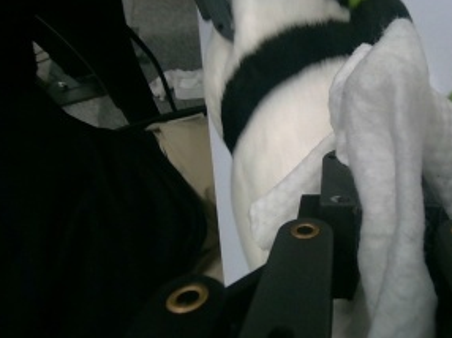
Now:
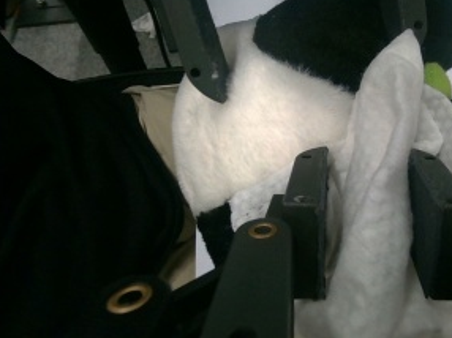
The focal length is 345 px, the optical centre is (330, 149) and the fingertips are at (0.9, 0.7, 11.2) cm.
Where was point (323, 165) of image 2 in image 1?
[280, 66]
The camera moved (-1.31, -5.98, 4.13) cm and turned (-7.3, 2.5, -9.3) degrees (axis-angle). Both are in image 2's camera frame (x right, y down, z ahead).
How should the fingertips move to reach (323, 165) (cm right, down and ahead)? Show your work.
Same point in image 1: (280, 66)
Lens distortion: small
Corrected for the turn = (280, 66) rotated by (7.3, -2.5, 9.3) degrees = (281, 8)
Shift in y = 8 - 165 = -157 px
Pixels from centre = 8 - 149 = -141 px
Depth = (focal length · move down - pixels from centre · move ahead) / shift = (345 · (-5.98) - (-141) · 4.13) / (-157) = (-2063.1 - (-582.33)) / (-157) = -1480.77 / (-157) = 9.4 cm
Right of the camera = (x - centre x) · depth / focal length = (323 - 330) · 9.4 / 345 = -0.2 cm
Down from the camera = (y - centre y) · depth / focal length = (165 - 149) · 9.4 / 345 = 0.4 cm
Offset = (right, down, depth) - fingertips = (-0.2, 0.4, 9.4) - (0.9, 0.7, 11.2) = (-1.1, -0.3, -1.8) cm
Between the fingers? yes
